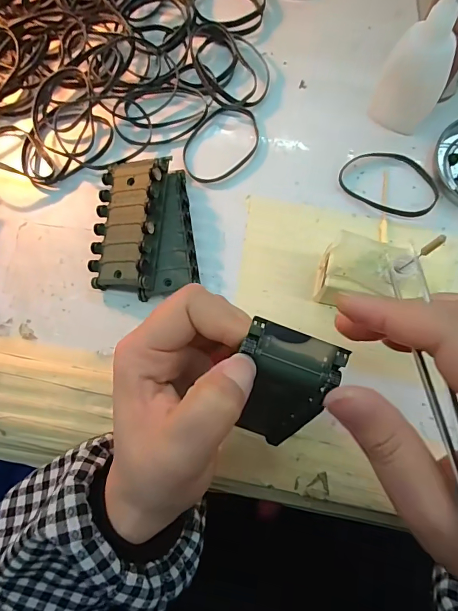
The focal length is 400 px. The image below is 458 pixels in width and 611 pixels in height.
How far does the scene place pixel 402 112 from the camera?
0.979 feet

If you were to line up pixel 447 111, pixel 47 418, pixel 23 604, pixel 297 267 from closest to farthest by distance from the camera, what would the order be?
pixel 23 604 < pixel 47 418 < pixel 297 267 < pixel 447 111

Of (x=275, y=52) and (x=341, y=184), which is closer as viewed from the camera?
(x=341, y=184)

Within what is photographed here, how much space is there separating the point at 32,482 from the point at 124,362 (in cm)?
11.1

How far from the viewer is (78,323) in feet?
0.916

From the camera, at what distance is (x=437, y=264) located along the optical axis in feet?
0.830

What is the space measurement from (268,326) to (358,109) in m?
0.235

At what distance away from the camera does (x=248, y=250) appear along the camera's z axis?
0.291m

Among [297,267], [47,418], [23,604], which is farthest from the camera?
[297,267]

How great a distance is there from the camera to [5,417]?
9.82 inches

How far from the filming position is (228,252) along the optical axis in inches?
11.43

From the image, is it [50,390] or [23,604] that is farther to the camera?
[50,390]

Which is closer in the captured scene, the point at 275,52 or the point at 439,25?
the point at 439,25

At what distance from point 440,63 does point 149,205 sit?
206 mm

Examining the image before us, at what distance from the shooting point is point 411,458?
135mm

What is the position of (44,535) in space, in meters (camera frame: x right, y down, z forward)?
(-0.084, 0.105, 0.176)

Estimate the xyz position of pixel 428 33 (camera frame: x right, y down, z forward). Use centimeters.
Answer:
(12.0, -16.1, 25.8)

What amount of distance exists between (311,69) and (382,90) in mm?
68

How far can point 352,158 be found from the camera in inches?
12.19

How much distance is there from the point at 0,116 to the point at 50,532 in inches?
11.91

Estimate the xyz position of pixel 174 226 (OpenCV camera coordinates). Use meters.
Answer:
(-0.038, -0.053, 0.284)

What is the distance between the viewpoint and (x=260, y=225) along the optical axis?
11.70 inches

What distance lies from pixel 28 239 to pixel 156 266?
10.1cm
